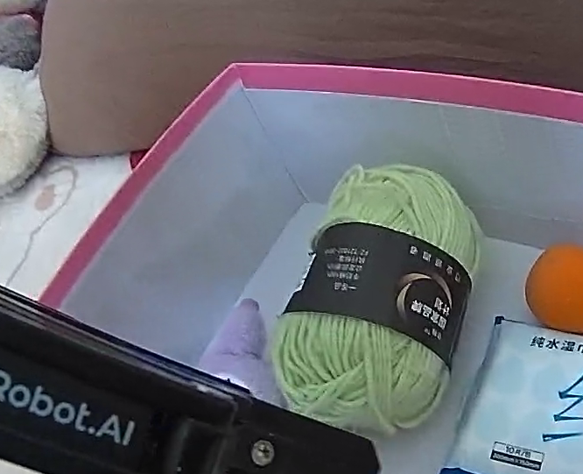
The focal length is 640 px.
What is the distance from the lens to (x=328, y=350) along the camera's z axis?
259 mm

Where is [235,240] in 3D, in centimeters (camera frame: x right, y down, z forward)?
(-3.2, 0.2, 37.8)

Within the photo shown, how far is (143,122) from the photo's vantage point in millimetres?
502

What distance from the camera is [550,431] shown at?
24.0 cm

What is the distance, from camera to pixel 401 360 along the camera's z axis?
25.1cm

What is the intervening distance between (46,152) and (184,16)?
0.892ft

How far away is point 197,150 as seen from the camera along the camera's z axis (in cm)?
34.1

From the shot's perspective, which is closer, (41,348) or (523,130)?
(41,348)

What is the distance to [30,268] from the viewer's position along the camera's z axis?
50.9cm

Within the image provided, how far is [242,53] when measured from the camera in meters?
0.393

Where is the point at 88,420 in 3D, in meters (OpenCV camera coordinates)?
(-0.029, 0.024, 0.084)

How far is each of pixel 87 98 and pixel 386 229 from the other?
35.1 cm

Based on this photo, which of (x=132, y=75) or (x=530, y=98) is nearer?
(x=530, y=98)

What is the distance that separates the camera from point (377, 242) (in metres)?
0.270

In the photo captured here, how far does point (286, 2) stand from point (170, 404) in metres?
0.305

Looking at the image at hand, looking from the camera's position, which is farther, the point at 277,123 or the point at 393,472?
the point at 277,123

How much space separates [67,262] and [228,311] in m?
0.117

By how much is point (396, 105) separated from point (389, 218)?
0.058m

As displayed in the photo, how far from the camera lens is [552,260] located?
276mm

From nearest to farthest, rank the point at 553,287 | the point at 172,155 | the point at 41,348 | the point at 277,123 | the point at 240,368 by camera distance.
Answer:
the point at 41,348, the point at 553,287, the point at 240,368, the point at 172,155, the point at 277,123

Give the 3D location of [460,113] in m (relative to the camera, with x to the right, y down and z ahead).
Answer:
(0.072, -0.056, 0.278)

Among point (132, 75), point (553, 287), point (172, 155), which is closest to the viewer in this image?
point (553, 287)

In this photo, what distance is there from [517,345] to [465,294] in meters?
0.033
